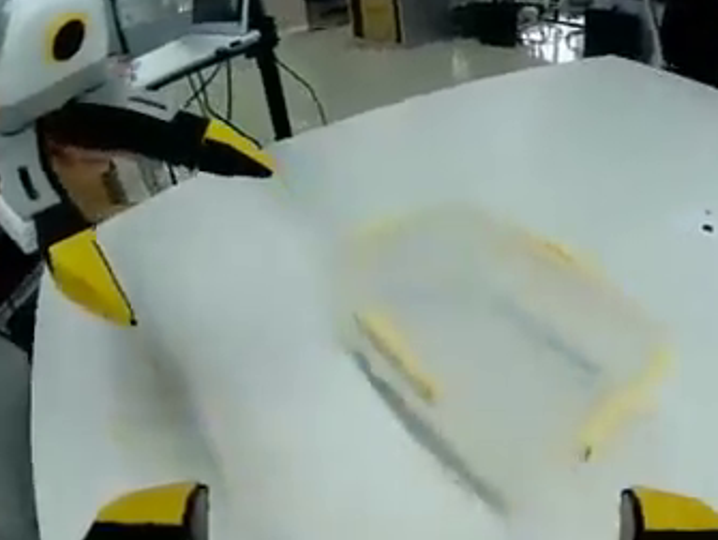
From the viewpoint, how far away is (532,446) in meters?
0.219

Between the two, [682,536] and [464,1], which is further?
[464,1]

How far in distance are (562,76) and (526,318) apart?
0.681 metres

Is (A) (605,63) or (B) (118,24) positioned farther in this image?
(B) (118,24)

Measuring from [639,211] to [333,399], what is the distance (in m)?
0.334

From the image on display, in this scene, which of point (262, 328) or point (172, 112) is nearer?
point (172, 112)

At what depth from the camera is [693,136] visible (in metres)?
0.502

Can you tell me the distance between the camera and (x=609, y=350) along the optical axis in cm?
25.8

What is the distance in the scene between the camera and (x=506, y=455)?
21.9 centimetres

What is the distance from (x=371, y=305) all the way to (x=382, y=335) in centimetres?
3.2

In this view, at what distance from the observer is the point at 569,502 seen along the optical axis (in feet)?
0.620

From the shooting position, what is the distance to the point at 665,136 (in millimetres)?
505

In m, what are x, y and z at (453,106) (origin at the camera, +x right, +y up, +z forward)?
(0.140, 0.253, 0.650)

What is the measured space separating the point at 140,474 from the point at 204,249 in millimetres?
238

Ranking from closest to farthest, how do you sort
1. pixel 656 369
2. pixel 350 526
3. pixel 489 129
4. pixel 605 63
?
1. pixel 350 526
2. pixel 656 369
3. pixel 489 129
4. pixel 605 63

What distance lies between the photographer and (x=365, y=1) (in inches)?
180.92

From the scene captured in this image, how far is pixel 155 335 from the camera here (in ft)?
1.115

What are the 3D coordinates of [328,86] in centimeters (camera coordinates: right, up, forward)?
(-27.9, 154.5, 359.8)

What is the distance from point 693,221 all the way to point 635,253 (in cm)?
10.1

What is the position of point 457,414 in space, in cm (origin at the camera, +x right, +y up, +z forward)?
(5.6, -8.4, 24.6)

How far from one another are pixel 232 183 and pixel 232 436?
358 millimetres

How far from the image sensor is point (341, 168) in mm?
520

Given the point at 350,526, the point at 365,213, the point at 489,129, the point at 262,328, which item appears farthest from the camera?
the point at 489,129
